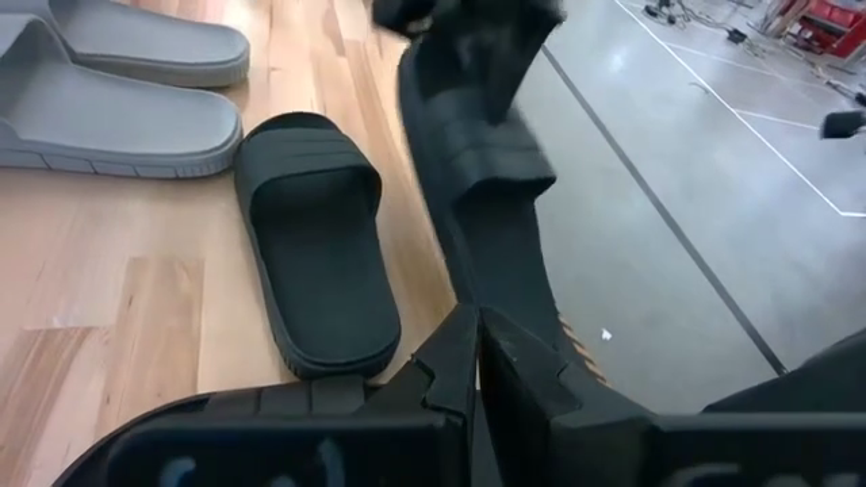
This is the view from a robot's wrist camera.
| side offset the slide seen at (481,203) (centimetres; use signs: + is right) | 1.7 |
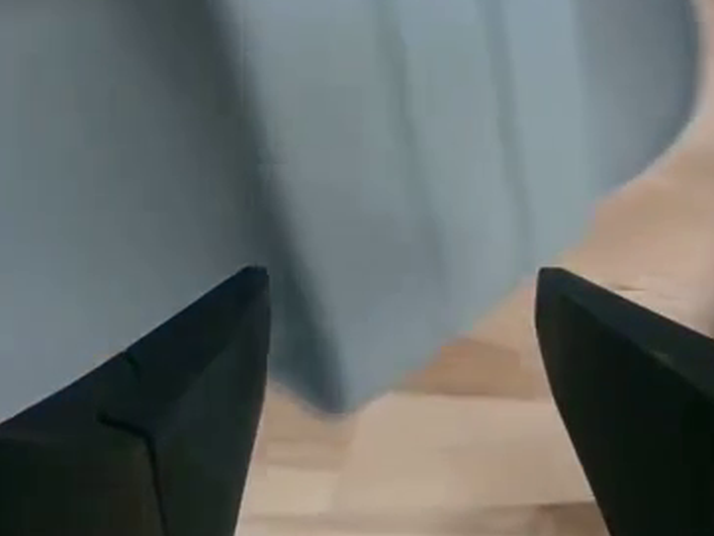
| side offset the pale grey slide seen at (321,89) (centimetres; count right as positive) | -1.9 |
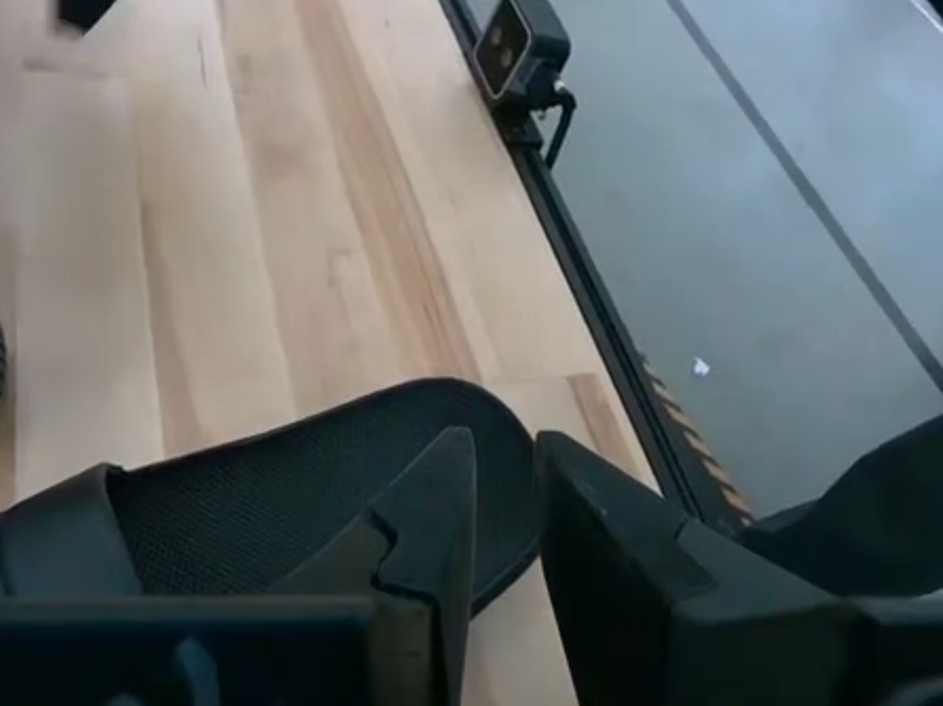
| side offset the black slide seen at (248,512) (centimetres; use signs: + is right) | -6.8 |
